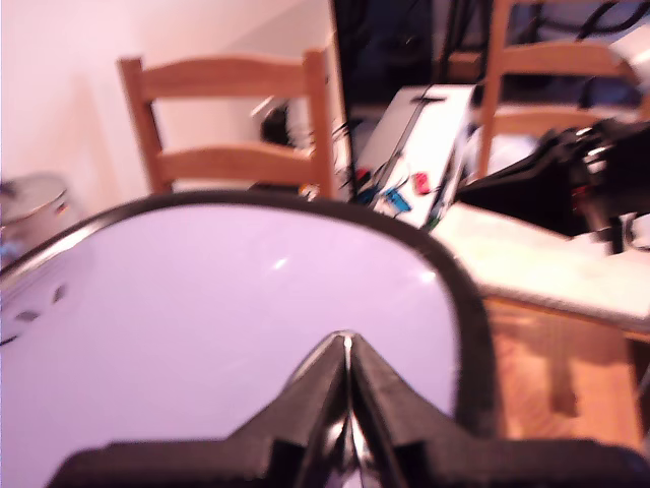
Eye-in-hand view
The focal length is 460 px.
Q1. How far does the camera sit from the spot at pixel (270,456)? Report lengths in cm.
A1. Around 5.6 cm

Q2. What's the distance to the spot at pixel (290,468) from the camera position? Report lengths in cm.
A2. Around 6.6 cm

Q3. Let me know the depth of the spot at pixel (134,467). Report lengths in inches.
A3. Around 2.2 in

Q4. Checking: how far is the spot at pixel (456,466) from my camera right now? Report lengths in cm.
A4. Around 5.3 cm

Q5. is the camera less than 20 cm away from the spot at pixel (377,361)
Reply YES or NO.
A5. YES

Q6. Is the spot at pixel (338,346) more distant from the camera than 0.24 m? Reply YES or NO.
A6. NO

